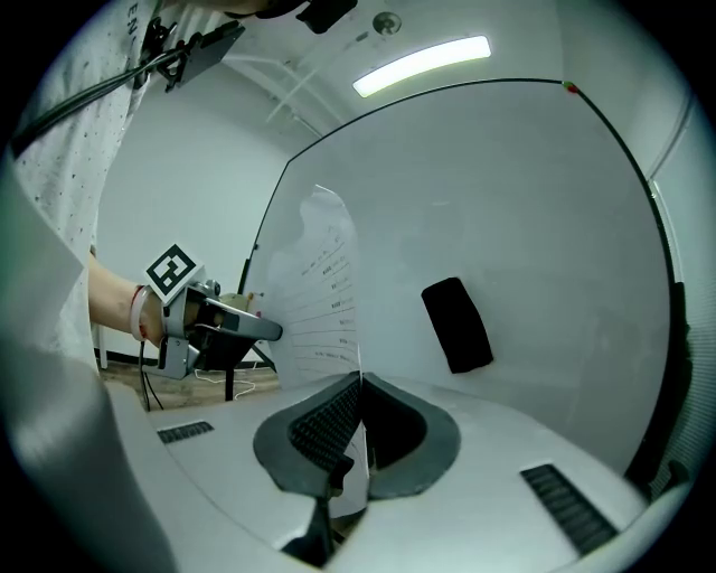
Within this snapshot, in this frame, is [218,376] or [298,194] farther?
[218,376]

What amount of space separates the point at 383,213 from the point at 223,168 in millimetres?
2320

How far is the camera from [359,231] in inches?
13.48

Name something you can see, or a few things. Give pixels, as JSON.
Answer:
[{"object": "paper", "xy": [318, 301]}]

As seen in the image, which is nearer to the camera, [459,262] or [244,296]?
[459,262]

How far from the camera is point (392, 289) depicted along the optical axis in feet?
0.884

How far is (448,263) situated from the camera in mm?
226

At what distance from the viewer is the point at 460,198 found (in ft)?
0.763

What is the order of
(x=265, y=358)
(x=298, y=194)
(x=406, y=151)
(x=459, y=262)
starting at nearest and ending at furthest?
(x=459, y=262) < (x=406, y=151) < (x=265, y=358) < (x=298, y=194)

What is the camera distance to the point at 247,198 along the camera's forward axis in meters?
1.712

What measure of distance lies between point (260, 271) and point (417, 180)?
2.088 ft

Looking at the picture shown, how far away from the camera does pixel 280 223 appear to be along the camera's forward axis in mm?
611

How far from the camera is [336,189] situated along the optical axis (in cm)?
43.7

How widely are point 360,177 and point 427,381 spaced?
45.8cm

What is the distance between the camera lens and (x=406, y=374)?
0.733 feet

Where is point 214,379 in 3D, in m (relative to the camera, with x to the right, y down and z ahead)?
(-1.625, 1.049, 1.406)

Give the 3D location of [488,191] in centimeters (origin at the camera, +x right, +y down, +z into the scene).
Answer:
(20.4, -15.0, 20.7)

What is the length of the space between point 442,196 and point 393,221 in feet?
0.320
